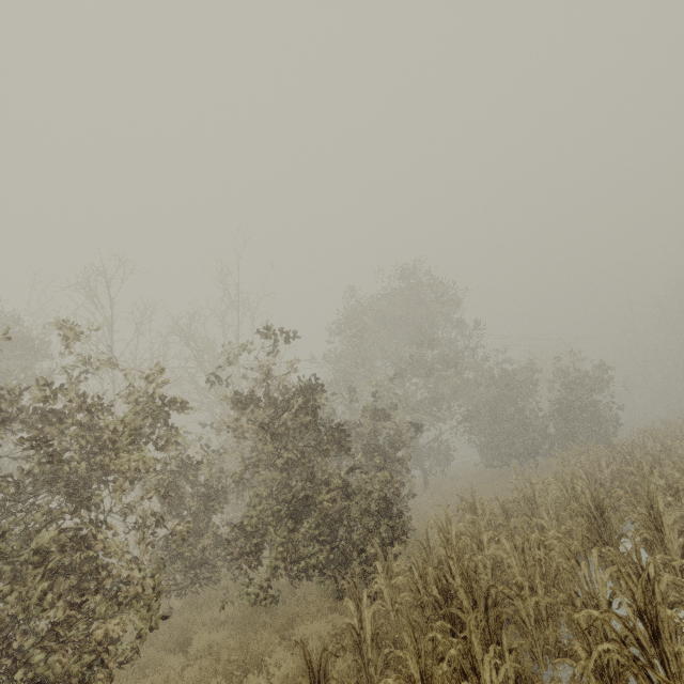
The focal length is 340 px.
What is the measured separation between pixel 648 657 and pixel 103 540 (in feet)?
20.3

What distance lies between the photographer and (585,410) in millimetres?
20125

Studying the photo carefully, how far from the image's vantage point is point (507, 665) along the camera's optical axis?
3.62m

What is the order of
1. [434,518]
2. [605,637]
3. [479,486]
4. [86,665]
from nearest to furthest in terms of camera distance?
[86,665] < [605,637] < [434,518] < [479,486]

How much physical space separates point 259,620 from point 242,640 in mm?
1625

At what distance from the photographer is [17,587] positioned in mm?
4156

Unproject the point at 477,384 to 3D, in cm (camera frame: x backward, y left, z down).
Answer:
(-2031, -803, 251)

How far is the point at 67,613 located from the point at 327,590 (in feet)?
16.6

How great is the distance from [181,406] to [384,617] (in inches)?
223

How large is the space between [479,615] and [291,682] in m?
3.08

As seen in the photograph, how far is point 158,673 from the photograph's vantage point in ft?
19.2

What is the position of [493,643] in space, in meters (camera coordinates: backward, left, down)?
(-4.03, -1.78, 3.56)

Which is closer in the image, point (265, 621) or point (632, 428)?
point (265, 621)

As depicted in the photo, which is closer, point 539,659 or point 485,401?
point 539,659

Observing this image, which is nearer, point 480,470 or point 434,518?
point 434,518

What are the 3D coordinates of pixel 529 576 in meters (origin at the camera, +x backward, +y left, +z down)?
(-5.56, -3.05, 3.81)

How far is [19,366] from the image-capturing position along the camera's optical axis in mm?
11938

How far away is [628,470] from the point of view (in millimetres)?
9531

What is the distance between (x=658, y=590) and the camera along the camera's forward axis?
438 cm

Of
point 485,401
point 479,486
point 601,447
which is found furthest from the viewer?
point 485,401

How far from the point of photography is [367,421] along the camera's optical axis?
11859 mm

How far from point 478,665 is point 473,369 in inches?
872
